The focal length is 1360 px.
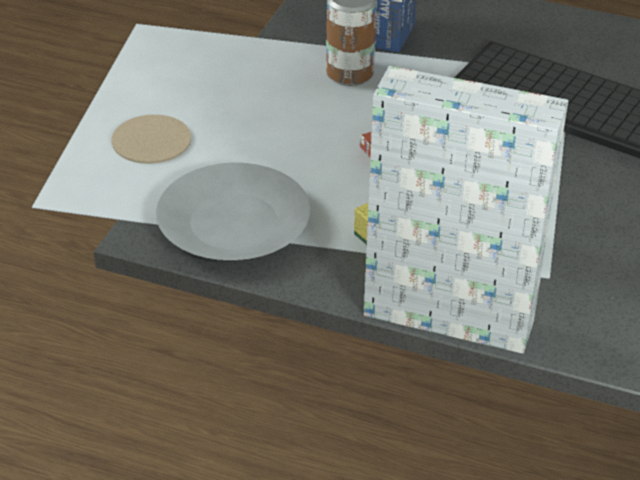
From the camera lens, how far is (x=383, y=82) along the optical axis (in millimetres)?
1334

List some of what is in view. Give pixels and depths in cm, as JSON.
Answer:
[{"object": "box", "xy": [459, 205], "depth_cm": 137.0}, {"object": "can", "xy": [350, 41], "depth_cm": 180.5}]

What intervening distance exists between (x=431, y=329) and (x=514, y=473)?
1052 mm

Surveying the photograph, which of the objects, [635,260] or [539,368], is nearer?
[539,368]

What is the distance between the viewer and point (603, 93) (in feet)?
5.963

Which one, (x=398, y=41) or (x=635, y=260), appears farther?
(x=398, y=41)

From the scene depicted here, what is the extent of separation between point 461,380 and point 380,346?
0.588ft

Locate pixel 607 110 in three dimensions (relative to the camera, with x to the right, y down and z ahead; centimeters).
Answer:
(37.8, -17.0, 178.8)

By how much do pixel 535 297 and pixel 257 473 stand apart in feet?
3.664

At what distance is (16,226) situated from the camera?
2.978 m

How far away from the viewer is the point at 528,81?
1.837m

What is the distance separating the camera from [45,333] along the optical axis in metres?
2.726

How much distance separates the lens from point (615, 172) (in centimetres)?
171.5

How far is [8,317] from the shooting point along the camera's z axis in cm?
276.0

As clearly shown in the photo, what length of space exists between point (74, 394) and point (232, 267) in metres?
1.125

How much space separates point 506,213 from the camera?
135.7 centimetres

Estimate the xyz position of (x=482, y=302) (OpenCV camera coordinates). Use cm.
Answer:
(17.2, 6.6, 144.2)
